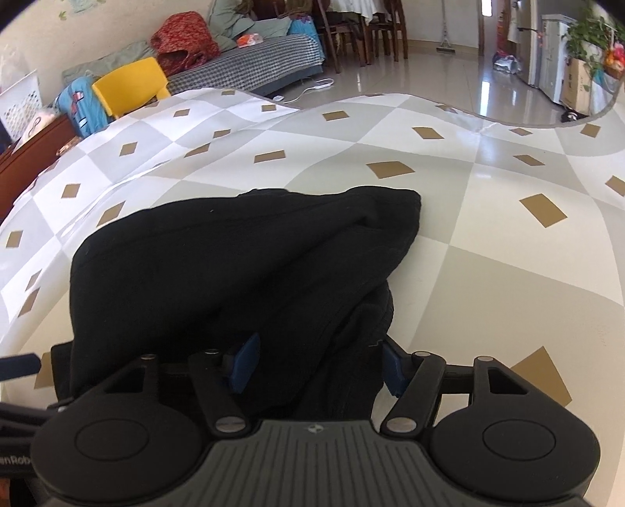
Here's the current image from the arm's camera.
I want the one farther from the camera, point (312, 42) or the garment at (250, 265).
point (312, 42)

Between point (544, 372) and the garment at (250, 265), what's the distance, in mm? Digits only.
185

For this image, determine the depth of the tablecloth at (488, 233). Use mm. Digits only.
213

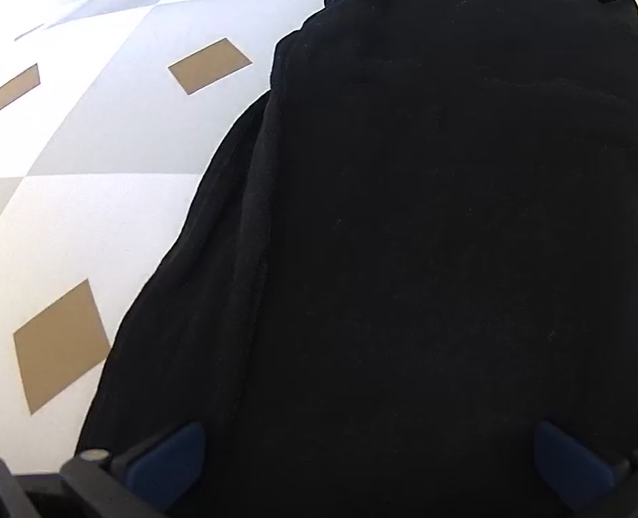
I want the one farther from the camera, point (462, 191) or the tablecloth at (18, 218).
tablecloth at (18, 218)

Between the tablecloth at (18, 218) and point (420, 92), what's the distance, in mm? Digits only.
214

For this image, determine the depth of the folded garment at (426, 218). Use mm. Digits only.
170

